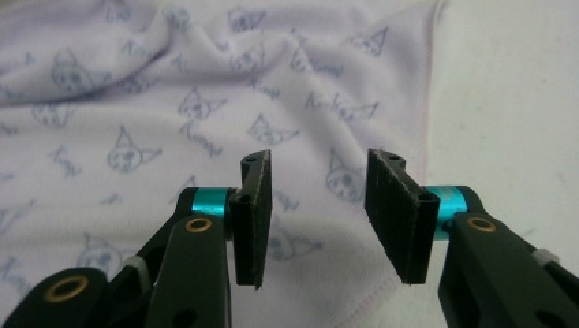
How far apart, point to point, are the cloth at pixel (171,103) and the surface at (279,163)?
88 mm
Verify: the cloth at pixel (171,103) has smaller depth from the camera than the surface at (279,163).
no
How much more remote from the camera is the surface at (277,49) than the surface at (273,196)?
69 mm
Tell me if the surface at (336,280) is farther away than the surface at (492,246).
yes
